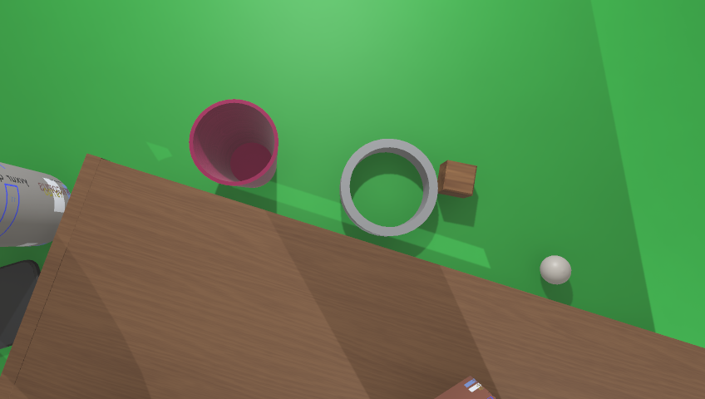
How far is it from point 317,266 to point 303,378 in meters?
0.070

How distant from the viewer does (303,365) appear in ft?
0.924

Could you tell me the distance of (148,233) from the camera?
0.923ft

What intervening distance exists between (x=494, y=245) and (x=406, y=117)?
0.515 ft

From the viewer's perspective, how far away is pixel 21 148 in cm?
42.2

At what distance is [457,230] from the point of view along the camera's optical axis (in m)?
0.448

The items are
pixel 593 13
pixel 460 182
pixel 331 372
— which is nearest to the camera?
pixel 331 372

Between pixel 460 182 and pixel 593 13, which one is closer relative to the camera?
pixel 460 182

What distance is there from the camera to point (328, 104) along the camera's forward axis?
450mm

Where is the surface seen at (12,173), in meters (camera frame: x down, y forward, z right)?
(-0.020, 0.345, -0.262)

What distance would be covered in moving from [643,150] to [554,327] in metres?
0.282

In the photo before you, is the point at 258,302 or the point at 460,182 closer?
the point at 258,302

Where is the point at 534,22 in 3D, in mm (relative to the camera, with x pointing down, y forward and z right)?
(-189, 476, 193)

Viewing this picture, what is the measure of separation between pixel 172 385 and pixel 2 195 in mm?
190

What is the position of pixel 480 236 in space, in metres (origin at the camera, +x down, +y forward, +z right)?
(0.037, 0.450, 0.128)

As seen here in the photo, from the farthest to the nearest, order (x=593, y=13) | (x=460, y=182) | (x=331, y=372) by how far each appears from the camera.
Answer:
1. (x=593, y=13)
2. (x=460, y=182)
3. (x=331, y=372)

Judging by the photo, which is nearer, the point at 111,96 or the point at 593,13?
the point at 111,96

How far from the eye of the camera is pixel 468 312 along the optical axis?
0.961 ft

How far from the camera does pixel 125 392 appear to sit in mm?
272

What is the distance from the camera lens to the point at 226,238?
285 mm

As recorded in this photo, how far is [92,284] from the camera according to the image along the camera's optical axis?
0.905ft

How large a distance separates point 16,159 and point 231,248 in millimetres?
284

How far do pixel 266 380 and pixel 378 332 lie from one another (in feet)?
0.250
